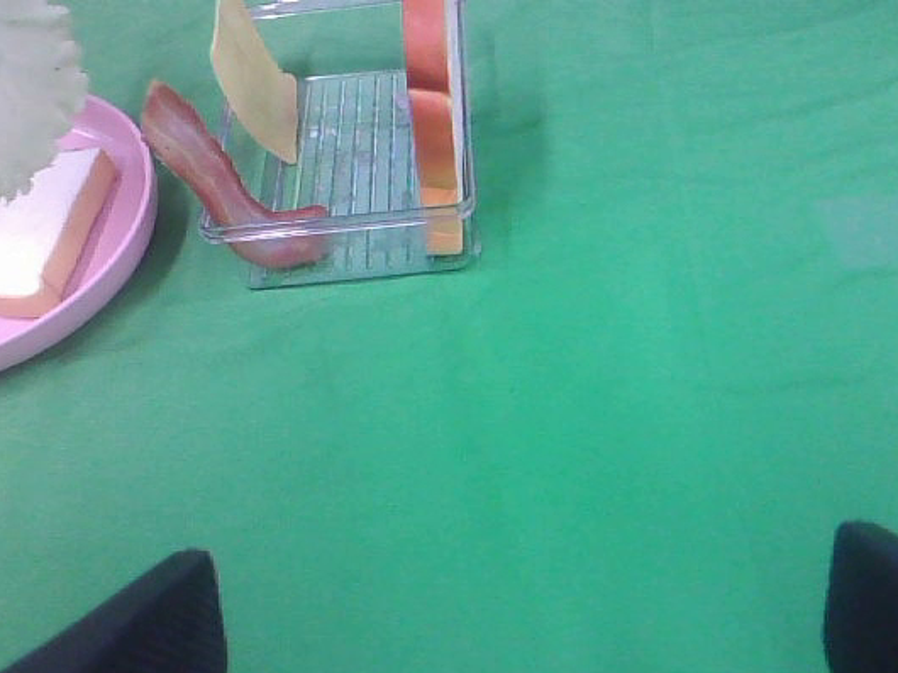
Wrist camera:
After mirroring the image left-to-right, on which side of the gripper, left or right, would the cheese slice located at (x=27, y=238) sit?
right
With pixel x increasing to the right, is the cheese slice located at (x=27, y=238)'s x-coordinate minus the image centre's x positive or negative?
negative
